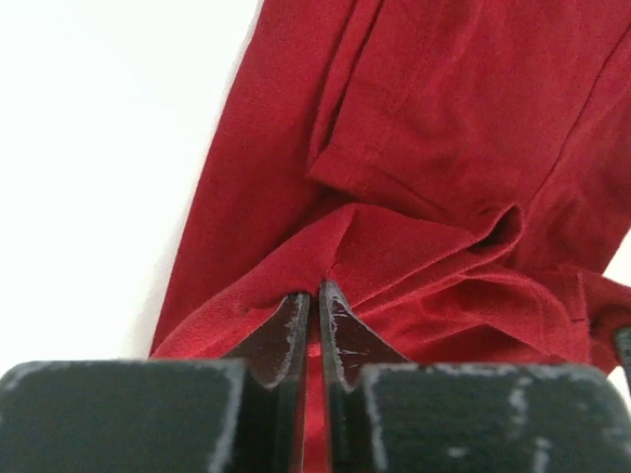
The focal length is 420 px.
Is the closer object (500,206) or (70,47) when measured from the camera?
(70,47)

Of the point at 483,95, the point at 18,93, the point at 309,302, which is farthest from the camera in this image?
the point at 483,95

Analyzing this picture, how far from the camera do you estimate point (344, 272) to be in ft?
0.530

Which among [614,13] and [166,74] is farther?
[614,13]

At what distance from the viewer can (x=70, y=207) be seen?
16.4cm

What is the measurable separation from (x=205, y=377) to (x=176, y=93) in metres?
0.151

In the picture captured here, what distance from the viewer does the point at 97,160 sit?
161 millimetres

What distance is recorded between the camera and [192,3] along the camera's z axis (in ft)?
0.507

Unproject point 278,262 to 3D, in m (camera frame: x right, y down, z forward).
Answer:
(-0.013, 0.009, 0.152)

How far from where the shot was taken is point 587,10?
0.633ft

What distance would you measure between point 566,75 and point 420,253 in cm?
12.1

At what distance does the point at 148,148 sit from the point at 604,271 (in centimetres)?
25.8

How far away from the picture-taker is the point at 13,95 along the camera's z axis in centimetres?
14.8

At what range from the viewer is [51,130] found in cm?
15.4

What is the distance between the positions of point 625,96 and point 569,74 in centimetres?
4.3

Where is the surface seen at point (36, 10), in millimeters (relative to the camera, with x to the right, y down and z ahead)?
(-94, -76, 143)

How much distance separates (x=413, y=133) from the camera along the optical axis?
0.180m

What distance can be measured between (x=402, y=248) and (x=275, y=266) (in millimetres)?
51

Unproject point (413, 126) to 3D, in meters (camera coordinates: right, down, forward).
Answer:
(0.042, -0.047, 0.180)

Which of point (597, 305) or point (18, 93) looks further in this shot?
point (597, 305)

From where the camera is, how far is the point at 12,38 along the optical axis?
0.469 ft

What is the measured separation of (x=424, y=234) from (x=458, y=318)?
57 mm

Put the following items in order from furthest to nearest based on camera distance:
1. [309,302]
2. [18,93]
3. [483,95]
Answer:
[483,95] → [18,93] → [309,302]
